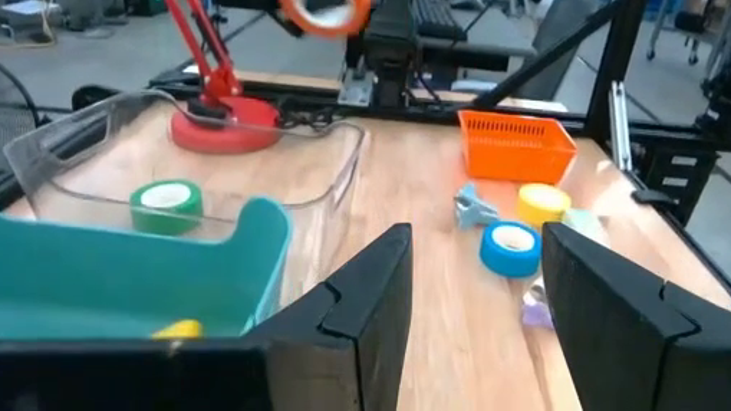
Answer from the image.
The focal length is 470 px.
<question>relative to the orange basket near (519, 147), is the blue tape roll near (511, 243) down or up in the photo</question>
<answer>down</answer>
<question>Is the orange basket near (519, 147) thinner than 10 in in width? Yes or no?</question>
<answer>yes</answer>
<question>Right or left? Which way must the blue tape roll near (511, 243) be moved for it to appear horizontally centred in the photo?</question>
<answer>left</answer>
